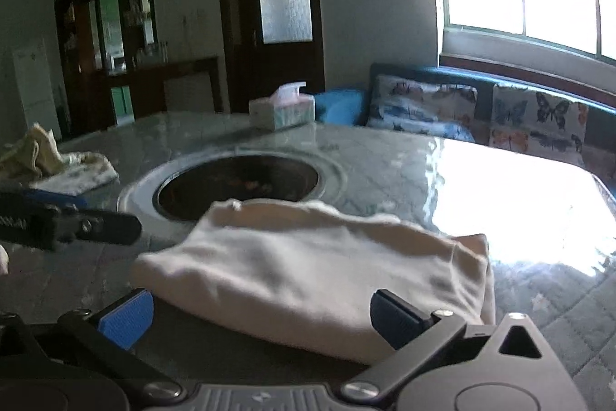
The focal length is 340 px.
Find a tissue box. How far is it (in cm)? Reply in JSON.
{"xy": [267, 116], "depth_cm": 67.5}
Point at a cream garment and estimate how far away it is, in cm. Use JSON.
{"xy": [277, 272], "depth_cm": 24.6}
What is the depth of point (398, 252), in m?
0.263
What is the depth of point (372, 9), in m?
1.787
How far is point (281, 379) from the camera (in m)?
0.188
